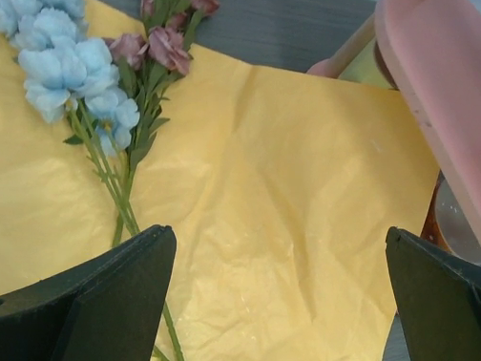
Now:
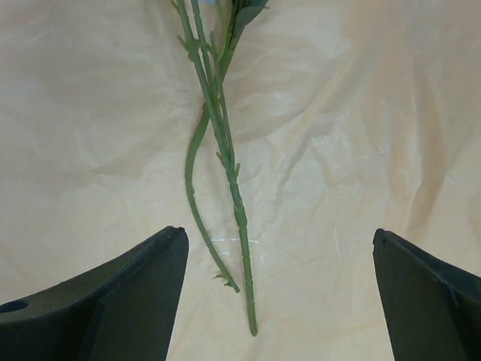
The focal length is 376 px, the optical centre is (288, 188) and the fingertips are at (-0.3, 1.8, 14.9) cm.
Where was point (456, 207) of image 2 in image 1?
[323, 251]
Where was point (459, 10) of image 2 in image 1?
[269, 133]
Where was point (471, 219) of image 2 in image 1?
[337, 255]
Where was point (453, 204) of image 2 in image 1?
[320, 249]
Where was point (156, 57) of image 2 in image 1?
[80, 196]
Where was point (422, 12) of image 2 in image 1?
[250, 139]
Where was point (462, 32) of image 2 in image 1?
[276, 143]
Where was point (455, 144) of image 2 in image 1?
[301, 207]
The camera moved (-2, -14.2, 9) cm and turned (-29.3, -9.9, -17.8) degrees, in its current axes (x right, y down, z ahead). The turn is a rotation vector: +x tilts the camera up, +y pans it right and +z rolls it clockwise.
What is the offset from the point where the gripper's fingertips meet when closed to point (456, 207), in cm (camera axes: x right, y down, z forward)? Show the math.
In image 1: (323, 251)
Lens distortion: small
Corrected for the turn = (323, 251) rotated by (29.3, 9.9, 17.8) degrees = (402, 74)
Disparity in y = 74 - 207 = -133 px
Pixels from centre = 74 - 188 = -114 px
Depth = (focal length * move down - pixels from centre * move ahead) / disparity = (376 * (-14.2) - (-114) * 9) / (-133) = (-5339.2 - (-1026)) / (-133) = -4313.2 / (-133) = 32.4 cm
Right of the camera = (x - centre x) * depth / focal length = (456 - 288) * 32.4 / 376 = 14.5 cm
Down from the camera = (y - centre y) * depth / focal length = (207 - 188) * 32.4 / 376 = 1.6 cm
From the fingertips = (right, down, depth) - fingertips = (14.5, 1.6, 32.4) - (-0.3, 1.8, 14.9) = (14.8, -0.2, 17.5) cm
Would the fingertips close on that exact spot? no
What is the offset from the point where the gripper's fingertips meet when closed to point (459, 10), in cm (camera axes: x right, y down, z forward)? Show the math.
In image 1: (269, 133)
Lens distortion: small
Corrected for the turn = (269, 133) rotated by (29.3, 9.9, 17.8) degrees = (396, -93)
Disparity in y = -93 - 10 = -103 px
Pixels from centre = -93 - 188 = -281 px
Depth = (focal length * move down - pixels from centre * move ahead) / disparity = (376 * (-14.2) - (-281) * 9) / (-103) = (-5339.2 - (-2529)) / (-103) = -2810.2 / (-103) = 27.3 cm
Right of the camera: about 12.6 cm
Down from the camera: about -13.0 cm
From the fingertips = (right, down, depth) - fingertips = (12.6, -13.0, 27.3) - (-0.3, 1.8, 14.9) = (12.9, -14.8, 12.4) cm
Would the fingertips close on that exact spot? no
